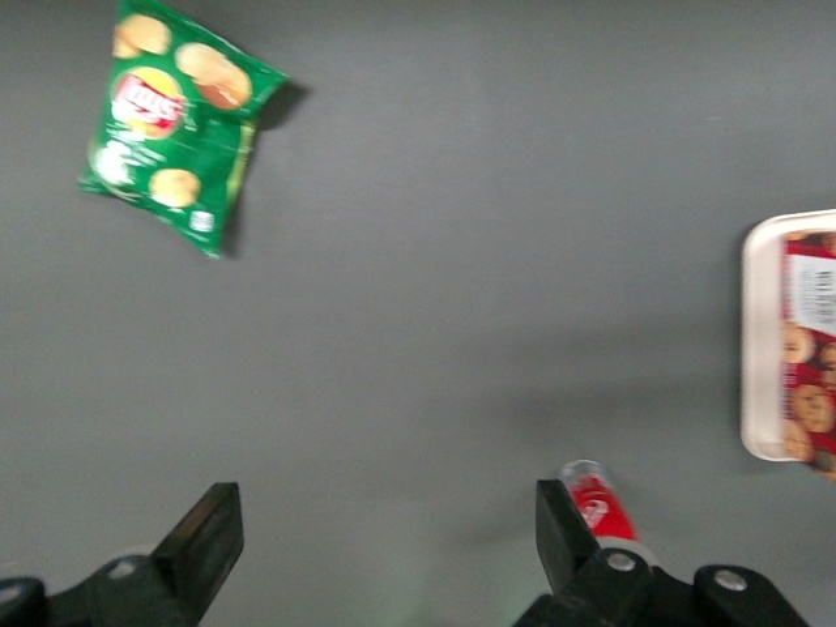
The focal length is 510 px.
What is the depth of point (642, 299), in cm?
53.8
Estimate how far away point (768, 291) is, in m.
0.520
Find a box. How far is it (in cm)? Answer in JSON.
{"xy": [813, 354], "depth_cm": 49.2}
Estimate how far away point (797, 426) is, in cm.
52.9
